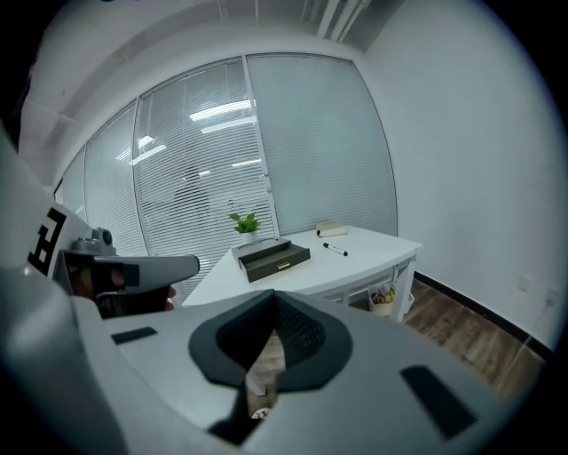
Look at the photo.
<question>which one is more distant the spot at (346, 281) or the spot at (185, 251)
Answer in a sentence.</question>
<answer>Of the spot at (346, 281) and the spot at (185, 251), the one farther from the camera is the spot at (185, 251).</answer>
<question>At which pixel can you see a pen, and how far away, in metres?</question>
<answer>(334, 249), 0.50 m</answer>
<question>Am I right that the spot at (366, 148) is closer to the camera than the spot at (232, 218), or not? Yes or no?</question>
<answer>no</answer>
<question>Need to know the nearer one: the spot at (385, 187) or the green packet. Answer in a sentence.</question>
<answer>This image doesn't seem to have a green packet in it.</answer>
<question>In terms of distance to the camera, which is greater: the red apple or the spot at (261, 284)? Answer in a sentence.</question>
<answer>I can't tell, because I don't see any red apple.</answer>
